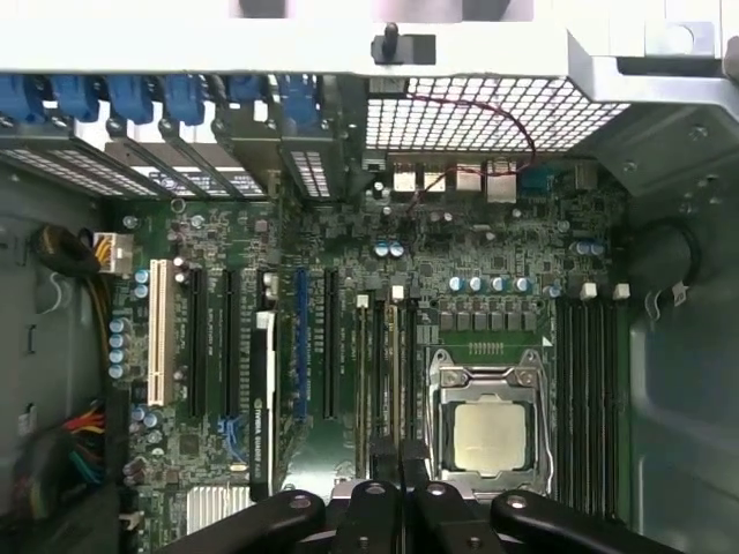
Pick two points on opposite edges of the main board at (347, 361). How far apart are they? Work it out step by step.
True span: about 31.2 cm
Endpoints: (113, 379), (621, 342)
Span in the image = sqrt((621 - 113)^2 + (379 - 342)^2) = 509 px
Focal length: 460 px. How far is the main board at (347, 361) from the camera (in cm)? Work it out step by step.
Distance = focal length * true span / span in the image = 460 * 31.2 / 509 = 28.2 cm
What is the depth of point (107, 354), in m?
0.275
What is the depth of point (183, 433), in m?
0.278
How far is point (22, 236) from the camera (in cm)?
21.5
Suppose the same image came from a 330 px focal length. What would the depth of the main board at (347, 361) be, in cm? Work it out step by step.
Distance = focal length * true span / span in the image = 330 * 31.2 / 509 = 20.2 cm
